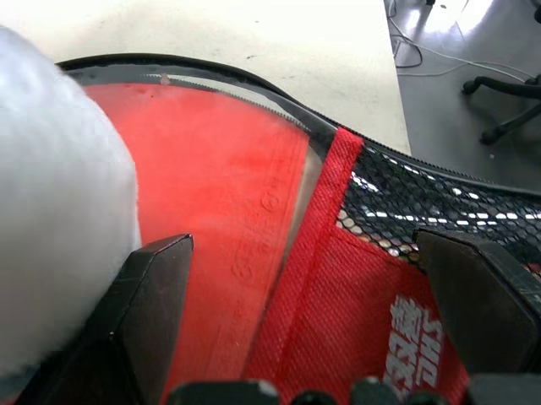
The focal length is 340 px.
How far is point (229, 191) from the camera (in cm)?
12.0
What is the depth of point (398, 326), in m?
0.097
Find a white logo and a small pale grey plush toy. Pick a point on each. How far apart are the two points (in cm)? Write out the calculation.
White logo: pixel (410, 364), depth ~ 9.2 cm
Small pale grey plush toy: pixel (70, 225), depth ~ 6.0 cm
Gap in the image plane ~ 8.6 cm
Depth gap = 9.2 - 6.0 = 3.2 cm
Total distance = sqrt(gap in the image plane**2 + depth gap**2) = sqrt(8.6**2 + 3.2**2) = 9.2 cm
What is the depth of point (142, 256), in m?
0.072
